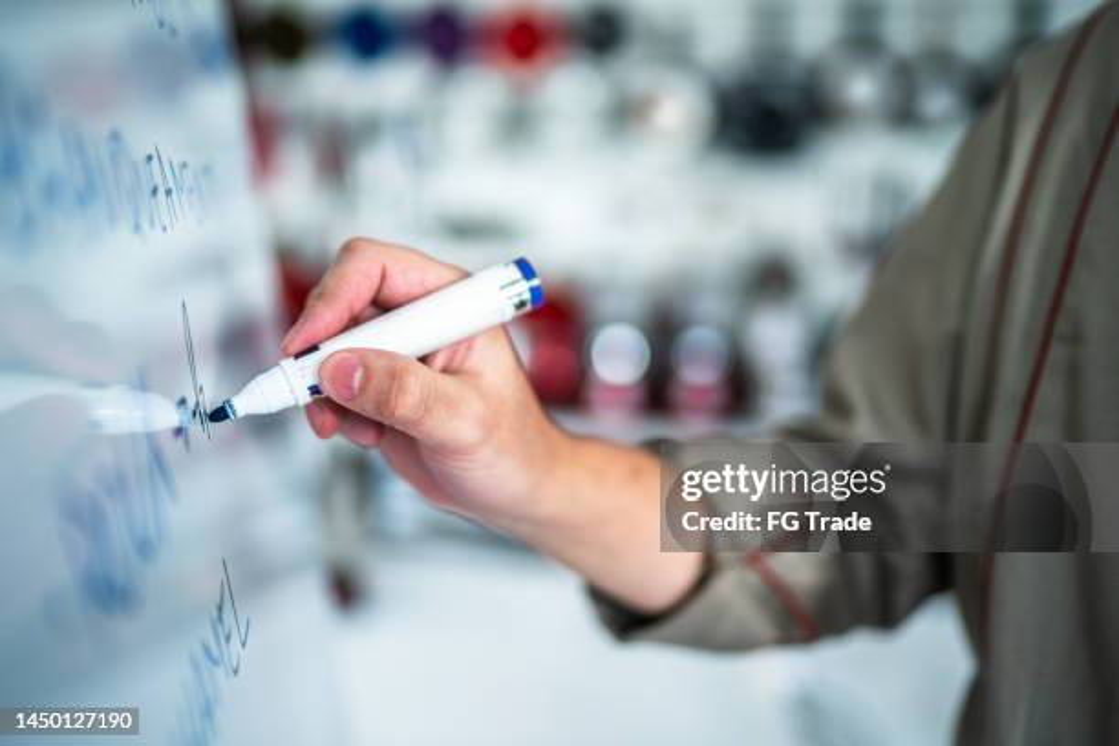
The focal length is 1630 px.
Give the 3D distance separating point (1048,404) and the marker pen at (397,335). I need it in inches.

Looks like 9.9 in.

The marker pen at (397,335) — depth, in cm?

Roughly 56.6 cm from the viewpoint.

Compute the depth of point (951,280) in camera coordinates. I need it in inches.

Looks like 27.0 in.

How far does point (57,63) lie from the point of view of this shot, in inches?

The camera is 19.4 in from point (57,63).

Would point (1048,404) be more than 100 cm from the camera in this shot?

No.

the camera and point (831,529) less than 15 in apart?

No.

